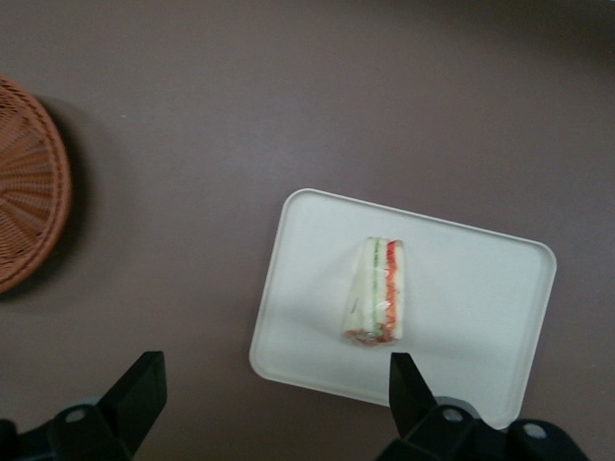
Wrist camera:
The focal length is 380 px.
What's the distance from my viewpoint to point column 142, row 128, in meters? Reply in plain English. Approximately 0.52 m.
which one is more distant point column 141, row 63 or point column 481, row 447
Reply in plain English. Looks like point column 141, row 63.
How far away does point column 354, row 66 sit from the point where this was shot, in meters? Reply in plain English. The camera is 0.52 m from point column 354, row 66.
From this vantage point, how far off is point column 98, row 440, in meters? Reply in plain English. The depth is 0.09 m.
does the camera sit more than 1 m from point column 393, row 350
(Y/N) N
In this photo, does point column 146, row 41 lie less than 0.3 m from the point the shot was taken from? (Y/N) N
